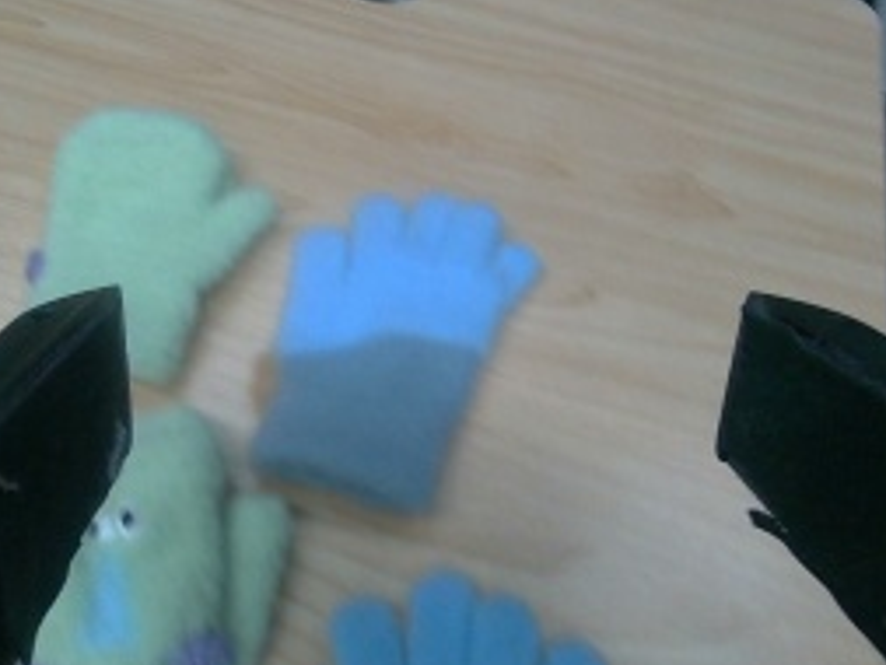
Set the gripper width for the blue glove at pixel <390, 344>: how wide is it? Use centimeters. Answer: Roughly 7.0 centimeters
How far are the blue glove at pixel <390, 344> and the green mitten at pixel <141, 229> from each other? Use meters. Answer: Roughly 0.097 meters
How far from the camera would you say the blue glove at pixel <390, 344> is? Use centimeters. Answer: Roughly 25.5 centimeters
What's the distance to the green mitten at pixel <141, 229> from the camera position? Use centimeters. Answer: Roughly 27.0 centimeters
